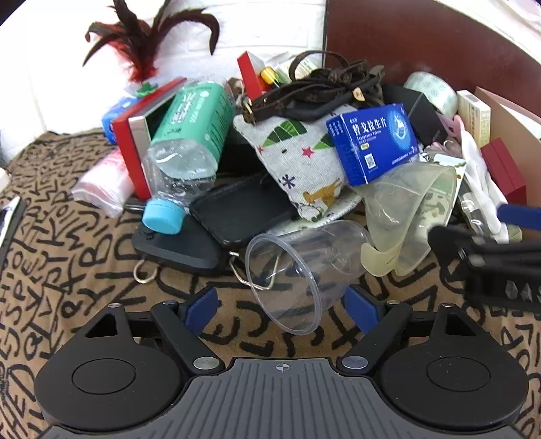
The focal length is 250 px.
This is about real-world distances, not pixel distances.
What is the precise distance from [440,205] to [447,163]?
0.173ft

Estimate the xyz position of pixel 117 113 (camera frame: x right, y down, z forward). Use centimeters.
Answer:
(-25.0, -17.8, 30.0)

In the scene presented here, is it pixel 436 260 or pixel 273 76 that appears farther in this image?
pixel 273 76

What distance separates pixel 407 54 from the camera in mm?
284

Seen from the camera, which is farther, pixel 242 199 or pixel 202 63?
pixel 202 63

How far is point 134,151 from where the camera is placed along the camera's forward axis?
19.8 centimetres

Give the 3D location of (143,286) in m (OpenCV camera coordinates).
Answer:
(-0.112, 0.048, 0.184)

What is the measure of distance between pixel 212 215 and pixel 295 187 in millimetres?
71

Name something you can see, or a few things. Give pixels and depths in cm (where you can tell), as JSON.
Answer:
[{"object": "printed sock", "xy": [301, 162], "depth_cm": 19.2}, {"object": "black wallet", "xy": [240, 206], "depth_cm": 21.2}, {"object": "clear plastic cup", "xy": [298, 270]}, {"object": "leather strap", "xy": [314, 88], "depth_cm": 20.1}, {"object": "green water bottle", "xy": [189, 135]}, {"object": "feather toy", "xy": [142, 44], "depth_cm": 25.7}]

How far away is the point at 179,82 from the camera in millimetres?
249

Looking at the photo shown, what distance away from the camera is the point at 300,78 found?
23.2cm

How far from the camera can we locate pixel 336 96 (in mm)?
203

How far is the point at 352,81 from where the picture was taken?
21.3 cm

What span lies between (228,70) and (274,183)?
0.834ft

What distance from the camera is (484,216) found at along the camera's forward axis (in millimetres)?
201

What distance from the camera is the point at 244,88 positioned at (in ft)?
0.831

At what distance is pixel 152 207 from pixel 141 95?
0.913 ft

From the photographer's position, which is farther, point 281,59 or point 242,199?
point 281,59
